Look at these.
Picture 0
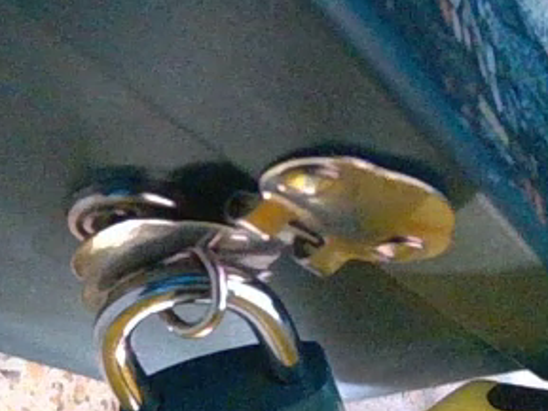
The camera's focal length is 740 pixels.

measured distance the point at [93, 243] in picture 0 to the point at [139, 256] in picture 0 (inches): 0.2
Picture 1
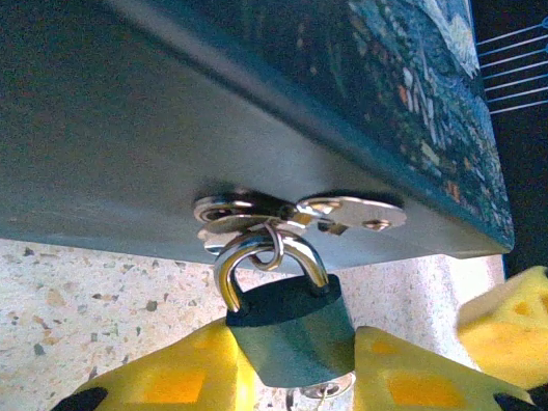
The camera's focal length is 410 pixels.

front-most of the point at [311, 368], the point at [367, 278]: point at [311, 368]
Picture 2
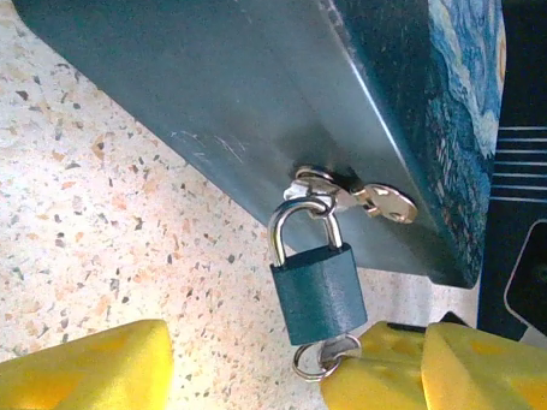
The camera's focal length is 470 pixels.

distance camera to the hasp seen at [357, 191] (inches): 5.0
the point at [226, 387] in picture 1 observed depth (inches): 2.6
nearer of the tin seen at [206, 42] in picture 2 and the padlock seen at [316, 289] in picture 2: tin
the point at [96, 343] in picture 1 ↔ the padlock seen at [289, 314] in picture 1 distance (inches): 2.3
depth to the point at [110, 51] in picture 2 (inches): 4.0
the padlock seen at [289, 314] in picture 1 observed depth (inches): 3.1
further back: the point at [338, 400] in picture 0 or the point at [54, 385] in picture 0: point at [54, 385] in picture 0
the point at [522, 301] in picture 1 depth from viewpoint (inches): 4.9
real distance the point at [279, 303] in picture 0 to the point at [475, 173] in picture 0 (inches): 0.9
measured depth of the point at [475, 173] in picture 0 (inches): 2.6
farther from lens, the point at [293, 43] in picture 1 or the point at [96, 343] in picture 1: point at [96, 343] in picture 1
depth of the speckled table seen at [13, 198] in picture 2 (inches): 4.2
